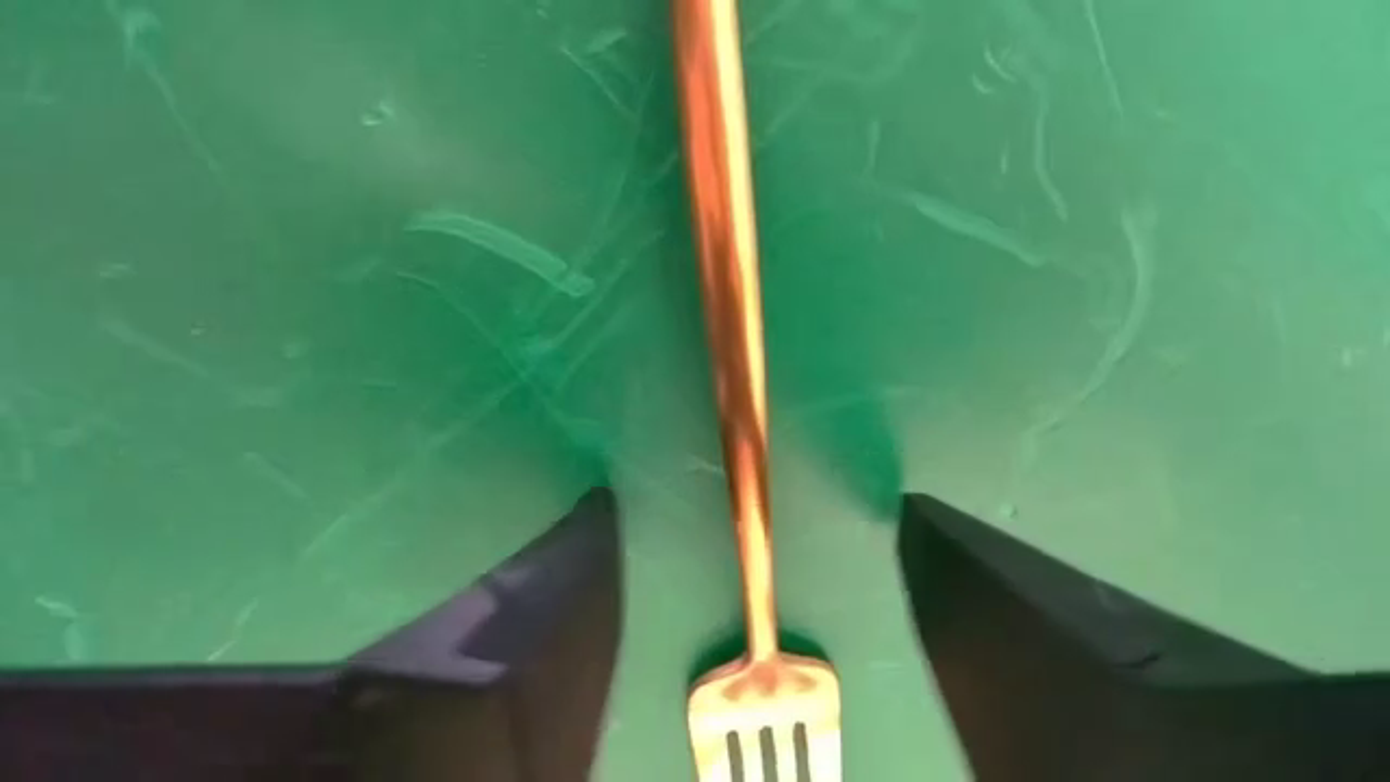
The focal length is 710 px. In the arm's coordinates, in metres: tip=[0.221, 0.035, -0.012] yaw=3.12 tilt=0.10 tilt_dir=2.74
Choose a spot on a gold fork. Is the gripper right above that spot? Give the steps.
Gold fork: at (728, 326)
Spot straight below the gripper: (766, 521)
Gap right in the picture ≈ -0.007 m
Gap up in the picture ≈ 0.033 m
Picture right, in the arm's axes = (cos(yaw), sin(yaw)) = (cos(3.12), sin(3.12)) = (-1.000, 0.022)
Picture up, in the arm's axes = (-sin(yaw), cos(yaw)) = (-0.022, -1.000)
Move = gap right · picture right + gap up · picture up = -0.007 · (-1.000, 0.022) + 0.033 · (-0.022, -1.000) = (0.006, -0.033) m
Target = tip + move = (0.221, 0.035) + (0.006, -0.033) = (0.227, 0.002) m
Length of the move = √(0.006² + (-0.033)²) = 0.034 m
Lined up (within 0.02 m)? 0.034 ≥ 0.02, so no
